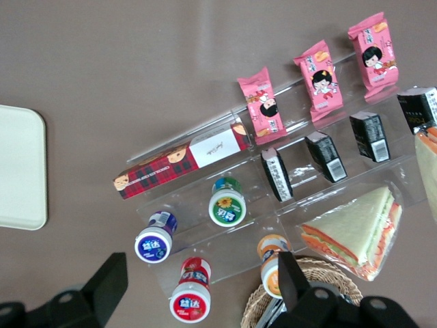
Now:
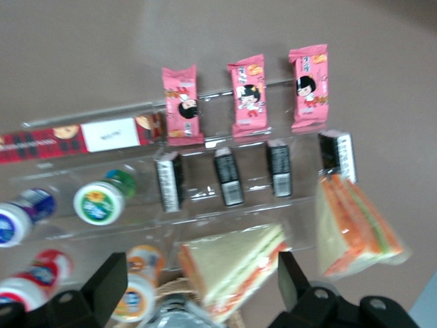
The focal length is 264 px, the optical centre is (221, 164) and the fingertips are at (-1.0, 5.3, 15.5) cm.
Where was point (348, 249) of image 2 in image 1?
out of view
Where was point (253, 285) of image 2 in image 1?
[385, 244]
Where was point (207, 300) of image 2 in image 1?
[359, 262]
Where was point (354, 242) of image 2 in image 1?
out of view
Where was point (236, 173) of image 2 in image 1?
[335, 151]
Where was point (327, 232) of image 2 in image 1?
out of view
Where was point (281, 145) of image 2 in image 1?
[372, 115]
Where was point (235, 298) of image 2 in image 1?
[378, 257]
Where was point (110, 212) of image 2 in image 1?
[238, 212]
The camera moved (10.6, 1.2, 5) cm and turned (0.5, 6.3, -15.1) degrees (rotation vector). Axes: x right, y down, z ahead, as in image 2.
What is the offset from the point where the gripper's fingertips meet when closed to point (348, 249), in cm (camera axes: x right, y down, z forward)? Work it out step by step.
Match in image 1: out of view, so can't triangulate
Estimated depth: about 26.7 cm
Right of the camera = (x - centre x) * depth / focal length = (348 - 221) * 26.7 / 264 = 12.8 cm
Down from the camera = (y - centre y) * depth / focal length = (249 - 164) * 26.7 / 264 = 8.6 cm
From the fingertips = (right, down, depth) - fingertips = (12.8, 8.6, 26.7) - (-1.0, 5.3, 15.5) = (13.8, 3.3, 11.2) cm
Between the fingers? no
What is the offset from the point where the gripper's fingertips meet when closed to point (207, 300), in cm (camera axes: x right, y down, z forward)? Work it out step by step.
Match in image 1: (359, 262)
Lens distortion: small
Without the rotation = (359, 262) rotated by (-0.5, -6.3, 15.1) degrees = (296, 288)
Disparity in x = 296 - 207 = 89 px
Pixels from centre = 296 - 221 = 75 px
Depth = (focal length * move right - pixels from centre * move ahead) / disparity = (264 * 10.6 - 75 * 5) / 89 = (2798.4 - 375) / 89 = 2423.4 / 89 = 27.2 cm
Right of the camera = (x - centre x) * depth / focal length = (207 - 221) * 27.2 / 264 = -1.4 cm
Down from the camera = (y - centre y) * depth / focal length = (300 - 164) * 27.2 / 264 = 14.0 cm
From the fingertips = (right, down, depth) - fingertips = (-1.4, 14.0, 27.2) - (-1.0, 5.3, 15.5) = (-0.4, 8.7, 11.7) cm
Between the fingers? no
